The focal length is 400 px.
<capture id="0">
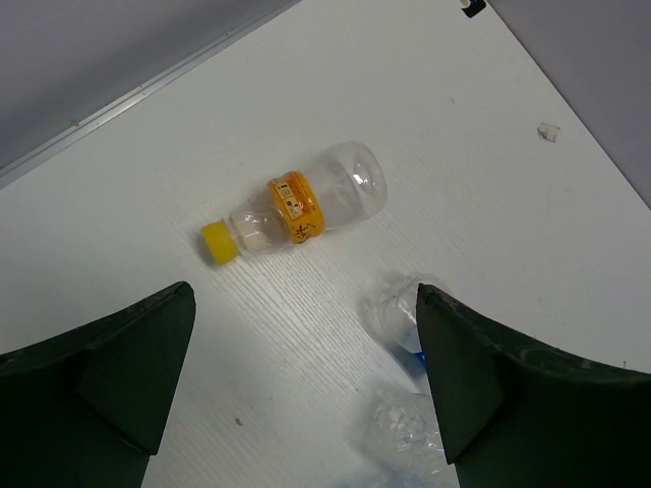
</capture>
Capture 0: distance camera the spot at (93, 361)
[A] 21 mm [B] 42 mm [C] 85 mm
[C] 85 mm
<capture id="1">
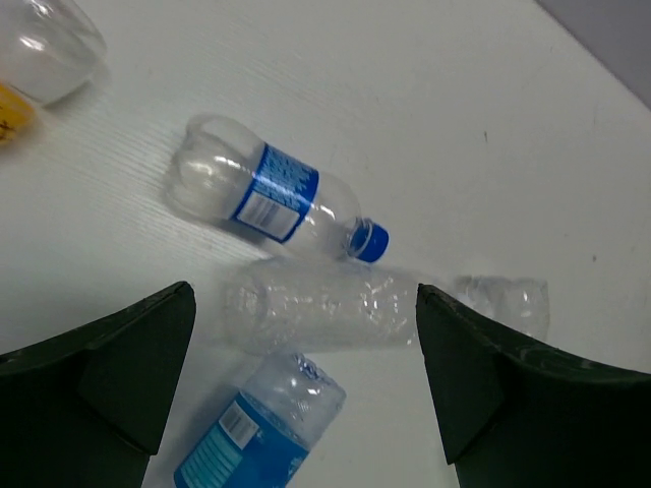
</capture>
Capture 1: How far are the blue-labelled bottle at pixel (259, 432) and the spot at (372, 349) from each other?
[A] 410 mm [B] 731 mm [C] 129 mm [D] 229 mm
[C] 129 mm
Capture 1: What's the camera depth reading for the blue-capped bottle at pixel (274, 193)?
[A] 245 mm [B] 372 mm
[A] 245 mm
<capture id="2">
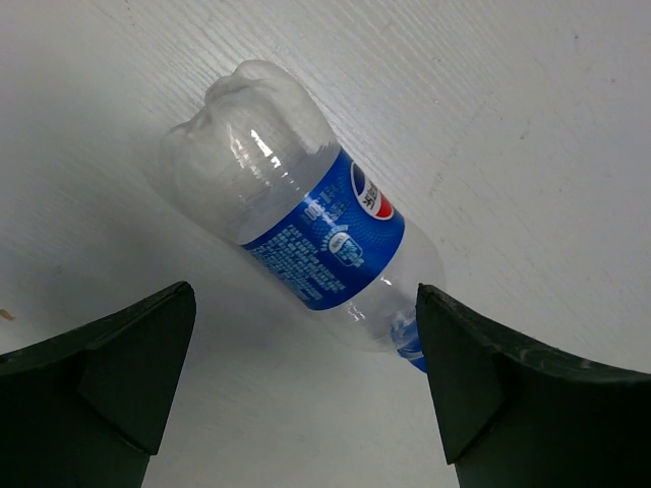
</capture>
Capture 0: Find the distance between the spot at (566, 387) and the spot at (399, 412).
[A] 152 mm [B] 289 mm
[B] 289 mm
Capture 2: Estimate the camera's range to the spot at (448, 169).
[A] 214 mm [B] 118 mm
[A] 214 mm
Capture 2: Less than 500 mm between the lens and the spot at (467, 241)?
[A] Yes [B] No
[A] Yes
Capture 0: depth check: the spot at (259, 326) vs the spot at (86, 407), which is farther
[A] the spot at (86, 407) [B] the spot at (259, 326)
[B] the spot at (259, 326)
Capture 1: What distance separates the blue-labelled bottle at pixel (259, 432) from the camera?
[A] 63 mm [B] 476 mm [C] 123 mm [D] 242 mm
[D] 242 mm
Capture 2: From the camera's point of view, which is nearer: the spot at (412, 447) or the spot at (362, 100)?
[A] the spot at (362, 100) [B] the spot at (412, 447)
[A] the spot at (362, 100)
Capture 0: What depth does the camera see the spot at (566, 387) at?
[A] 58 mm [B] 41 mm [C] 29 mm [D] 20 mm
[A] 58 mm
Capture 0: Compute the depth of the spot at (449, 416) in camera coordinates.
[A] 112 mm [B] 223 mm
[A] 112 mm
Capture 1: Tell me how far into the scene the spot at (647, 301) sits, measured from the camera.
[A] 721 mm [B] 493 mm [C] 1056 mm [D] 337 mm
[B] 493 mm
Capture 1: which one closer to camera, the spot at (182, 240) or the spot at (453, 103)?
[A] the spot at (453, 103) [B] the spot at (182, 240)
[B] the spot at (182, 240)
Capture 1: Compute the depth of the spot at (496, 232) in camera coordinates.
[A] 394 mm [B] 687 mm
[A] 394 mm
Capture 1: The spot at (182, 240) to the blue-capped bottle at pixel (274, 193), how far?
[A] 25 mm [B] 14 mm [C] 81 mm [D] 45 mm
[C] 81 mm
